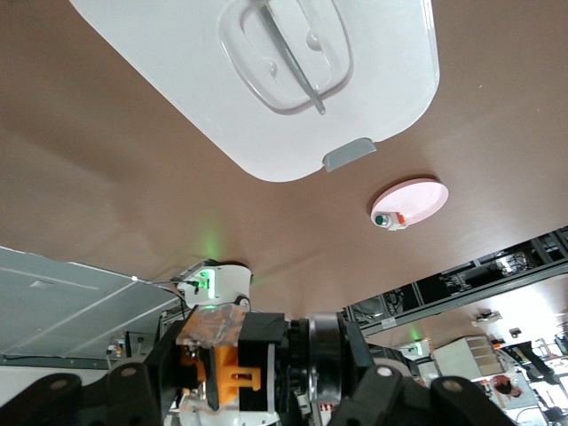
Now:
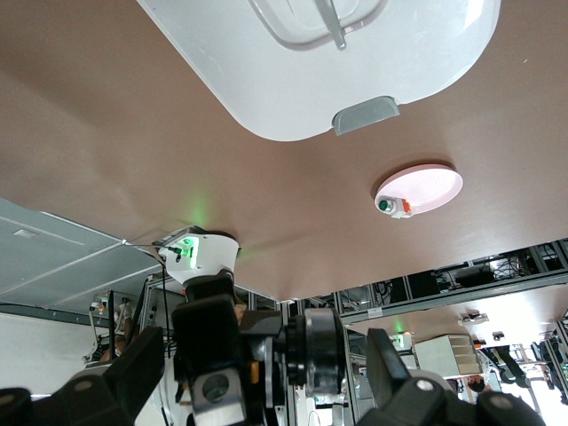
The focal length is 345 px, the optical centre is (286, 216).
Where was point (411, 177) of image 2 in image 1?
[401, 192]
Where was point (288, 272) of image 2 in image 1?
[300, 292]
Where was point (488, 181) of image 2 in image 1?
[472, 187]
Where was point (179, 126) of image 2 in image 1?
[190, 174]
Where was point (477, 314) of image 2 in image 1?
[489, 313]
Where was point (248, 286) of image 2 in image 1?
[263, 309]
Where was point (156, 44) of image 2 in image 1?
[168, 112]
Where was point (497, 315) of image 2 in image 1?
[510, 311]
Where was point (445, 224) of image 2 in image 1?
[441, 230]
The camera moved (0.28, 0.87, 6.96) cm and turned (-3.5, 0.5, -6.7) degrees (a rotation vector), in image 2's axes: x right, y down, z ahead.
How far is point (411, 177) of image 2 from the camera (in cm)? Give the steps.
Match in image 1: (401, 192)
Lens distortion: small
Corrected for the turn = (401, 192) rotated by (3.5, -0.5, 6.7) degrees = (401, 184)
Parallax in x = 401 - 411 = -10 px
Pixels from centre = 401 - 286 = 115 px
Depth = (focal length · move right - pixels from centre · move ahead) / parallax = (345 · 0.28 - 115 · 6.96) / (-10) = (96.6 - 800.4) / (-10) = -703.8 / (-10) = 70.4 cm
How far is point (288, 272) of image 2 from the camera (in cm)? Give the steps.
Match in image 1: (300, 292)
Lens distortion: small
Corrected for the turn = (300, 292) rotated by (3.5, -0.5, 6.7) degrees = (289, 271)
Parallax in x = 289 - 288 = 1 px, too small to triangulate
Depth by eye ≈ 117.4 cm
